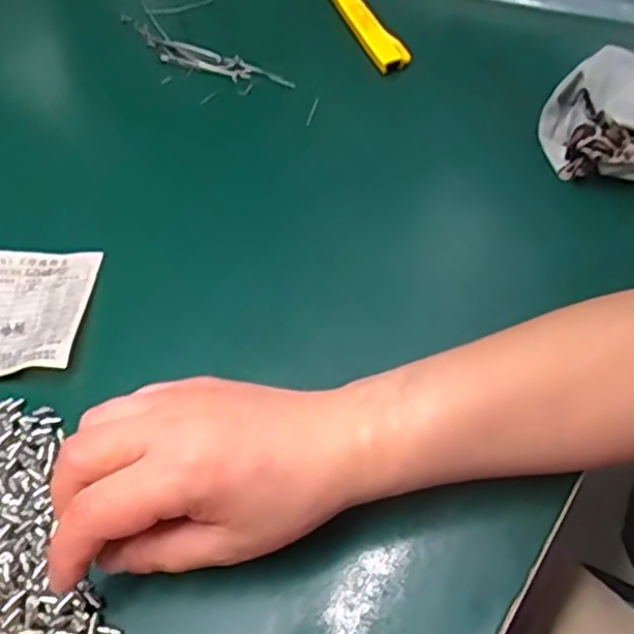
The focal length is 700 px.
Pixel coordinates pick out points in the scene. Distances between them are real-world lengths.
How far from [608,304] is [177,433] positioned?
208 millimetres

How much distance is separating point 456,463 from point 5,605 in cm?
20.3

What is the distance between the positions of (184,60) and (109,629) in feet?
1.312

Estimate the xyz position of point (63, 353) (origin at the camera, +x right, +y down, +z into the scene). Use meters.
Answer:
(-0.131, 0.020, 0.369)

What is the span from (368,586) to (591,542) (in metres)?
0.370

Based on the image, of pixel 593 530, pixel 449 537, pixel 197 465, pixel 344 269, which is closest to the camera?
pixel 197 465

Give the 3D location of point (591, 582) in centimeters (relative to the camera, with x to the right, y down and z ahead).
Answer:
(20.7, 20.1, 50.5)

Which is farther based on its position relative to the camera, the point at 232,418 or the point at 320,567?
the point at 320,567

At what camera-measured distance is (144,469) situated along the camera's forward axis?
25.5 cm

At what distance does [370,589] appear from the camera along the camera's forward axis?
0.299 meters

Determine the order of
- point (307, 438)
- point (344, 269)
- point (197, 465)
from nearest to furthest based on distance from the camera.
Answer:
1. point (197, 465)
2. point (307, 438)
3. point (344, 269)

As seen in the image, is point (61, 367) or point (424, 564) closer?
point (424, 564)

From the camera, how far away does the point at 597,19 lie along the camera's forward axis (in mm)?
535

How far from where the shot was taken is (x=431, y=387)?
29.3 cm

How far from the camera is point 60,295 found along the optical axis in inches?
15.92

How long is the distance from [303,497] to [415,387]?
6.7 centimetres

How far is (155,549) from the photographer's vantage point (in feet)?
0.893

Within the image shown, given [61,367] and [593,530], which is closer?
[61,367]

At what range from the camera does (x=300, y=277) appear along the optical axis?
0.846 meters

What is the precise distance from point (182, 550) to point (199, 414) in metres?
0.056

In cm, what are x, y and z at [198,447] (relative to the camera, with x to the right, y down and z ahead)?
(-4.4, 4.8, 25.5)

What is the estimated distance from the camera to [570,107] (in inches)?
18.42

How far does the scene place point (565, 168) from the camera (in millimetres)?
447
